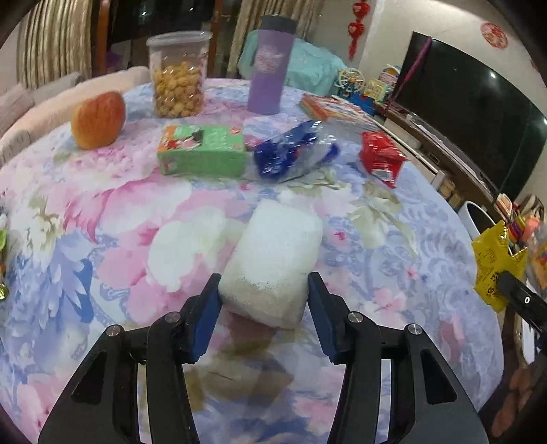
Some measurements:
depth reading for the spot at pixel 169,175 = 18.9 centimetres.
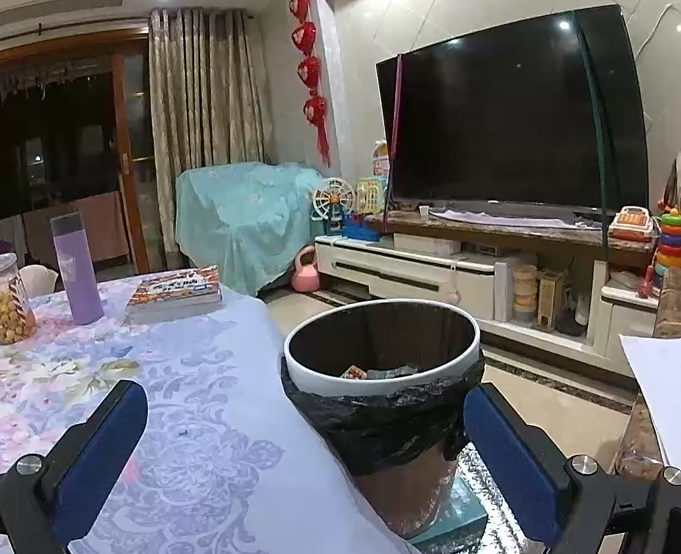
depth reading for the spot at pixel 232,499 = 21.5 centimetres.
